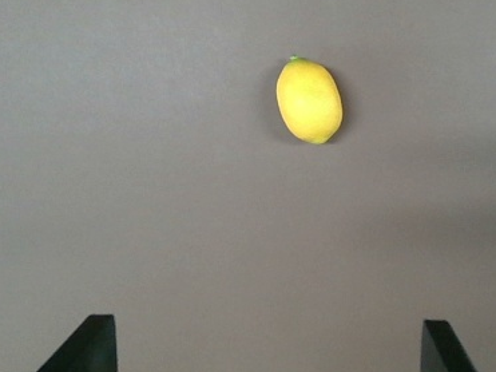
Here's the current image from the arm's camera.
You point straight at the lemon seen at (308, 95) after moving 15 mm to the right and 84 mm up.
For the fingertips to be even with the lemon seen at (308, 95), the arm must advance 348 mm.
